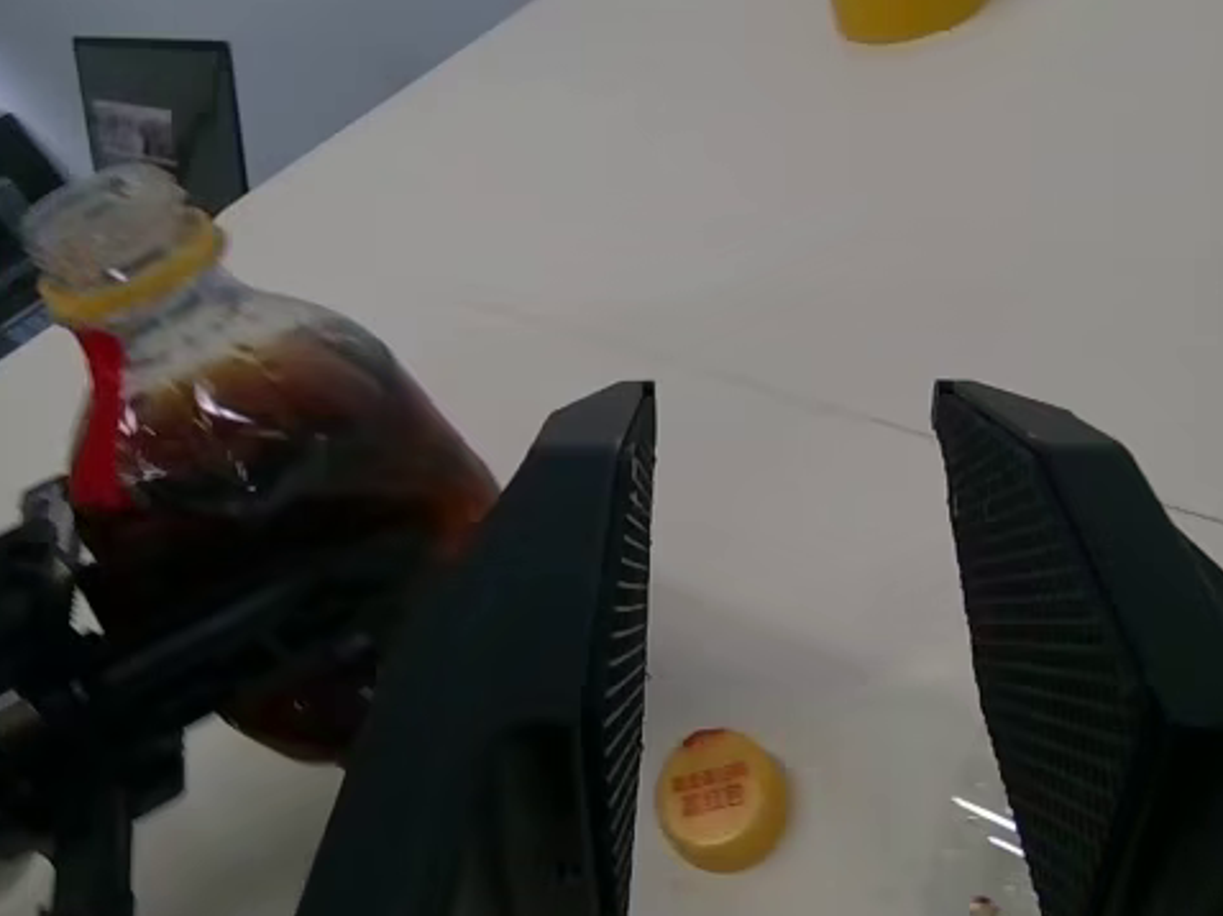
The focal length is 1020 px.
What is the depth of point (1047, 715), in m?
0.072
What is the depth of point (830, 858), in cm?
22.0
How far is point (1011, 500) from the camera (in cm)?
8.0
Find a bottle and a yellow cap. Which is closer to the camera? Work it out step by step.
Bottle: at (252, 426), depth: about 19.0 cm
Yellow cap: at (722, 789), depth: about 22.4 cm
Compare the depths: 19.0 < 22.4
Closer: bottle
